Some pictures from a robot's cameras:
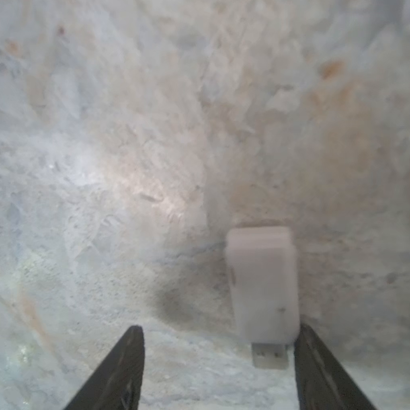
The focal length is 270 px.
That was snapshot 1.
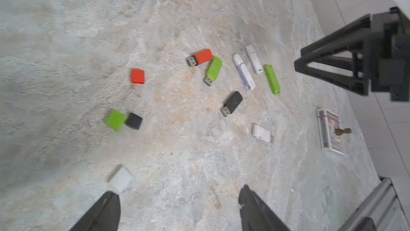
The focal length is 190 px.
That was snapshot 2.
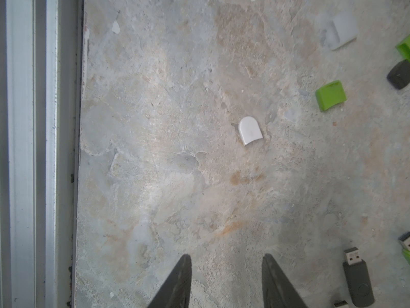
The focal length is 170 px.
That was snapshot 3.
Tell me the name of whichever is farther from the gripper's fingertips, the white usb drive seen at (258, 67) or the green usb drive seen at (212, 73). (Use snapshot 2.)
white usb drive
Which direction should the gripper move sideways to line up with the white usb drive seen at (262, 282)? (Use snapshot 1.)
right
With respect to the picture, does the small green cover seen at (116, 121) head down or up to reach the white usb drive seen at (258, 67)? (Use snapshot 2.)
up
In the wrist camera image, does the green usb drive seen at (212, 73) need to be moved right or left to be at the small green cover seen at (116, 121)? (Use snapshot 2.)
left
